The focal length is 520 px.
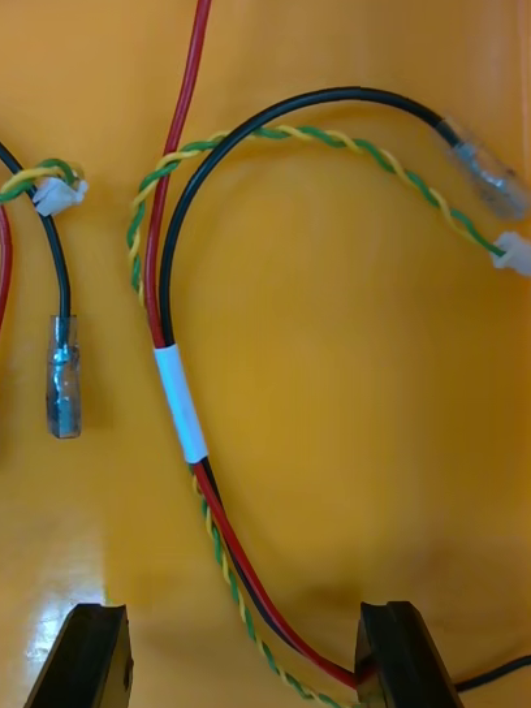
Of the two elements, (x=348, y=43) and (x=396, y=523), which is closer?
(x=348, y=43)

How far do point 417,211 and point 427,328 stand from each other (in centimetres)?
2.2

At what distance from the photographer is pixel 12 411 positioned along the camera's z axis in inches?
3.87

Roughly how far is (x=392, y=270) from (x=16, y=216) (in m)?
0.069

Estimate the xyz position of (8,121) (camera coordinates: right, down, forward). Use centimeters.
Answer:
(-4.4, -4.0, 8.7)

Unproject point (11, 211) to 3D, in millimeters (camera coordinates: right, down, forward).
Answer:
(-45, -25, 90)

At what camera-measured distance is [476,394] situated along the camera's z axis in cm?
10.3

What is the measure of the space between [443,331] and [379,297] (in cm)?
1.4

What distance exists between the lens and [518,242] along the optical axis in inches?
3.68

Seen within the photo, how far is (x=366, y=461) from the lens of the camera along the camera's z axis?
0.344 feet

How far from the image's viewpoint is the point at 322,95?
0.085 meters

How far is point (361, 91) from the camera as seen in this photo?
0.085 metres

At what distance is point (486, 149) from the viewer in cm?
8.8

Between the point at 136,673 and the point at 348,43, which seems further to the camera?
the point at 136,673

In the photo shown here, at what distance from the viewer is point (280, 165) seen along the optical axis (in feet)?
0.300

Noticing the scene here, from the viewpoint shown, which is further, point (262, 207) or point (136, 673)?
point (136, 673)

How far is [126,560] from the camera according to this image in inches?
4.21

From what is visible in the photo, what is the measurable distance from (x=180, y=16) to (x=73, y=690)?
111mm

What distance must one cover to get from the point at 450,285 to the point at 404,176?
0.072 feet

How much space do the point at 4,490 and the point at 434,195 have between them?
0.101 m

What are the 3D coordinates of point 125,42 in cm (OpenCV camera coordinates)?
(-2.3, -5.2, 8.6)
